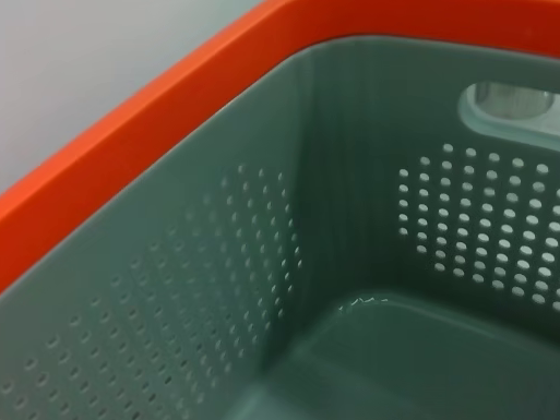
Question: In the actual world, the spot at (x=56, y=259) is how far from the spot at (x=501, y=396)? Give it in inches. No need to be exact. Return JSON.
Answer: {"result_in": 9}

Question: Say whether the spot at (x=162, y=55) sits closer to the lens than the spot at (x=451, y=324) does. Return JSON.
Answer: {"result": true}

Question: Can you tell how far the spot at (x=56, y=259) is from the camera? Give it in inches. No need to be exact. Return JSON.
Answer: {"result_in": 8}

Question: Say the depth of the spot at (x=9, y=222). Give it in inches. No need to be exact. Return JSON.
Answer: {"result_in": 8}

Question: Camera-to-spot at (x=245, y=45) range? Give it in inches. No need to be exact. Return JSON.
Answer: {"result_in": 10}

Question: does the spot at (x=501, y=396) exceed 30 inches in distance from the camera
Return JSON.
Answer: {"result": false}

Question: I'd like the distance from the camera to the spot at (x=242, y=347). Give it in inches. No need to be exact. Return JSON.
Answer: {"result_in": 13}

Question: Measure the spot at (x=9, y=222) to the spot at (x=242, y=347), straight line. Give it in inches. No need to be exact. Return JSON.
Answer: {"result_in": 6}

